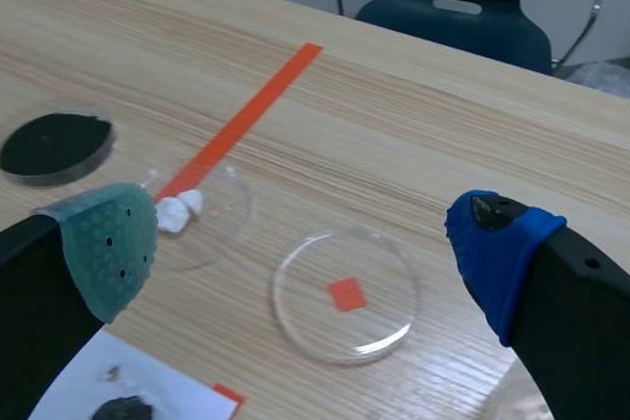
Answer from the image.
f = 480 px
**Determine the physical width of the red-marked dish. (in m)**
0.093 m

